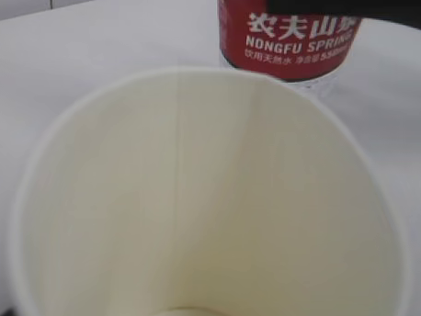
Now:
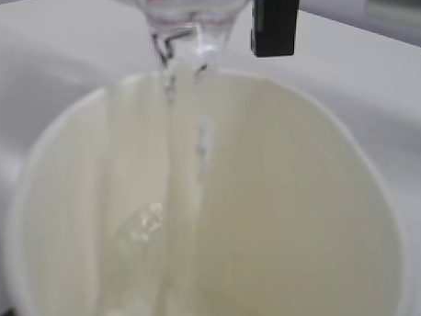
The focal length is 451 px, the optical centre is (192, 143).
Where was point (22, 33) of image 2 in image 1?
[131, 24]
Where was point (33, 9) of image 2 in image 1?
[137, 2]
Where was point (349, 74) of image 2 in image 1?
out of view
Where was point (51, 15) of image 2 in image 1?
[154, 7]
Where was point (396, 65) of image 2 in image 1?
out of view
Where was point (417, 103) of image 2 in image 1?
out of view
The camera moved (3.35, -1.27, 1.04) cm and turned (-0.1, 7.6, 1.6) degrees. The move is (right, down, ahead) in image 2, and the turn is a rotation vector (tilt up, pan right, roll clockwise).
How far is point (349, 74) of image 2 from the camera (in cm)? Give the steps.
Match in image 1: out of view, so can't triangulate
Depth ≈ 44.2 cm
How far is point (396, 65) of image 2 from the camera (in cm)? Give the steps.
Match in image 1: out of view, so can't triangulate
Depth ≈ 48.6 cm
